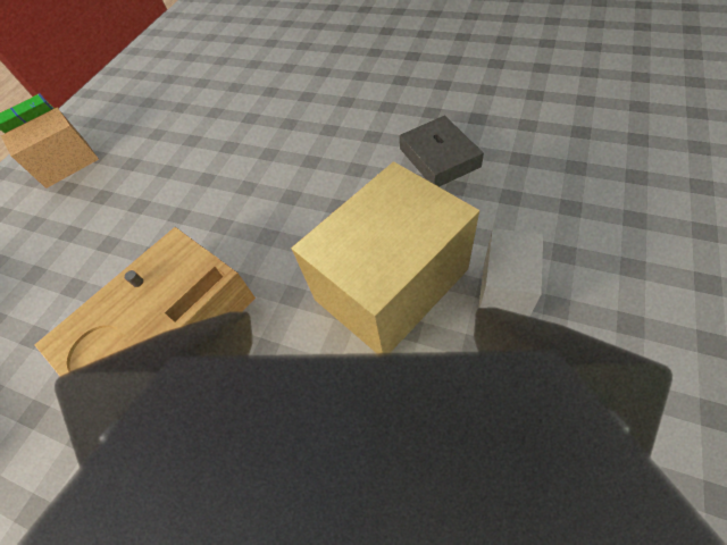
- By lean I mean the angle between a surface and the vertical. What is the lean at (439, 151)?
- 90°
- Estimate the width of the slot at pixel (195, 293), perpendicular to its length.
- 0.5 inches
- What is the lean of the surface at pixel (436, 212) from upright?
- 90°
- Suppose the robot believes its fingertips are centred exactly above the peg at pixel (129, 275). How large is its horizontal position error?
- 8.4 inches
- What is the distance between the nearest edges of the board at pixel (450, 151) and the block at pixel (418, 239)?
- 2.0 inches
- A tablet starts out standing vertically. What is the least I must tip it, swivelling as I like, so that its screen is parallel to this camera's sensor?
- 57°
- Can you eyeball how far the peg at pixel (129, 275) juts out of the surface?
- 0.4 inches
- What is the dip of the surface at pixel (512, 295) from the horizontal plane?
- 89°
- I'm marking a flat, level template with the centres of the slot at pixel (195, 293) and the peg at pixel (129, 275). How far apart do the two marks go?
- 2.0 inches
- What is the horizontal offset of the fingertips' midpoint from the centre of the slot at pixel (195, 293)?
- 6.5 inches
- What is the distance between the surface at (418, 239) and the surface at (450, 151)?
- 6.1 inches
